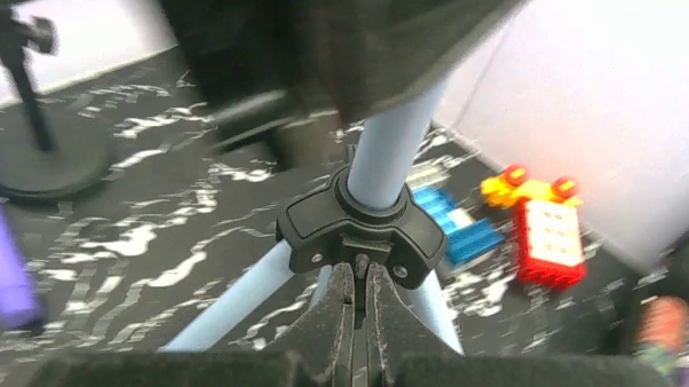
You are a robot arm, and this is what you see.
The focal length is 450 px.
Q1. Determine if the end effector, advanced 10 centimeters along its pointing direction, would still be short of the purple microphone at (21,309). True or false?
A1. false

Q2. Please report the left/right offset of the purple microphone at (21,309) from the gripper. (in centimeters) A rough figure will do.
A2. 27 centimeters left

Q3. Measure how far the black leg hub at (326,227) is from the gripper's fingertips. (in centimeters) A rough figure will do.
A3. 2 centimeters

